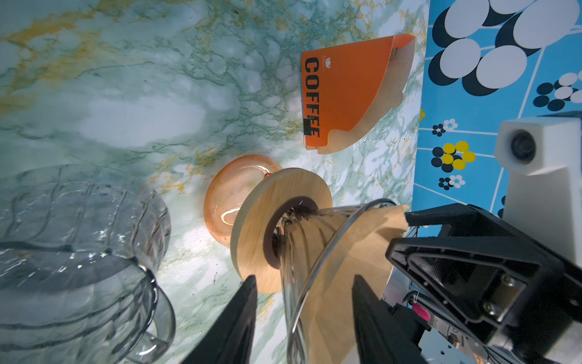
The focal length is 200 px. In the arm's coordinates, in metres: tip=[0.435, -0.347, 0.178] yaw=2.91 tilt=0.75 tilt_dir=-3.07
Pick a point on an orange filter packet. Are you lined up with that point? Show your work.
Orange filter packet: at (346, 91)
Going straight down, the gripper lands at: (241, 230)
Error right in the picture ~ 0.137 m
Error up in the picture ~ 0.092 m
Picture right, in the arm's axes = (cos(yaw), sin(yaw)) = (cos(2.91), sin(2.91)) = (-0.973, 0.230)
Picture up, in the arm's axes = (-sin(yaw), cos(yaw)) = (-0.230, -0.973)
Move = error right * picture right + error up * picture up = 0.137 * (-0.973, 0.230) + 0.092 * (-0.230, -0.973) = (-0.154, -0.058) m
Goal = tip + move = (0.435, -0.347) + (-0.154, -0.058) = (0.281, -0.405) m
Distance to move = sqrt((-0.154)**2 + (-0.058)**2) = 0.165 m
Lined up (within 0.02 m)? 0.165 >= 0.02, so no
